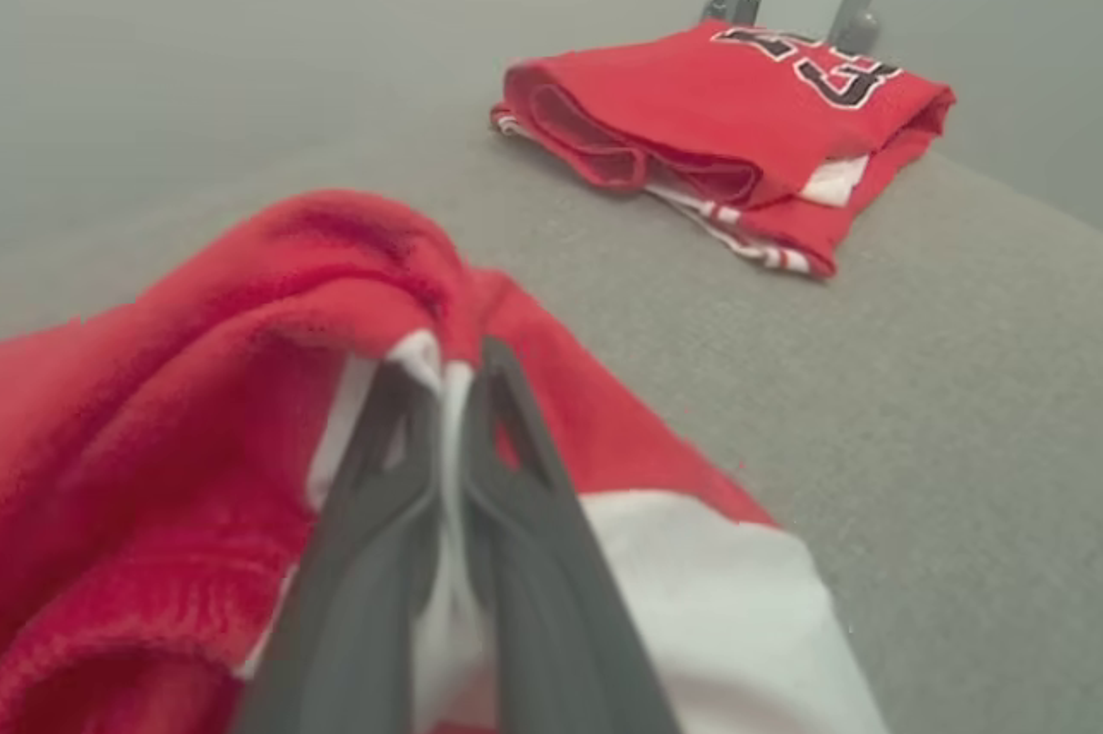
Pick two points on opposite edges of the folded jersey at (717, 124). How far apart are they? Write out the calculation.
Physical span ~ 17.7 cm
Edge pixels: (536, 58), (885, 187)
Apparent span = sqrt((885 - 536)**2 + (187 - 58)**2) = 372 px
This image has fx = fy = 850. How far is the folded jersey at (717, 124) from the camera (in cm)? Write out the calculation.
Depth = focal length * physical span / apparent span = 850 * 17.7 / 372 = 40.4 cm
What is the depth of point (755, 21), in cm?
104.0
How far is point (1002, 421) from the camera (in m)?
0.280
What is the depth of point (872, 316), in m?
0.315
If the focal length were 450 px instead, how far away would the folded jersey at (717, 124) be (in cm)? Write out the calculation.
Depth = focal length * physical span / apparent span = 450 * 17.7 / 372 = 21.4 cm
